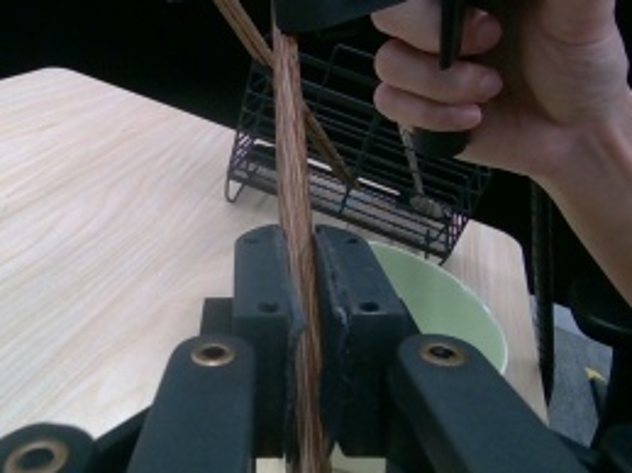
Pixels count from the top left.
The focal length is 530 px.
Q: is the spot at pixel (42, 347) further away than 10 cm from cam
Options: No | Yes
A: Yes
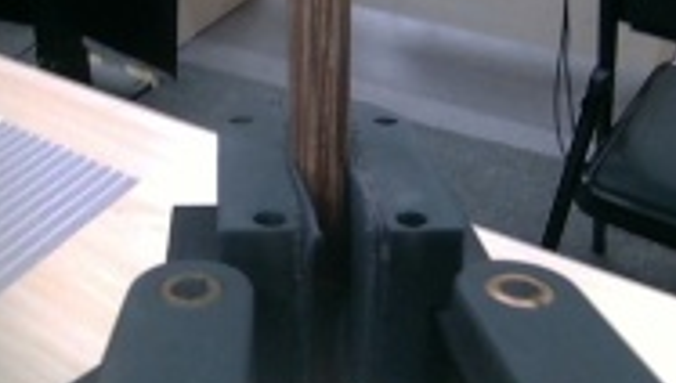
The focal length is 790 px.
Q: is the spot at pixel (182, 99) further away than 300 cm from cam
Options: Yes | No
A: No
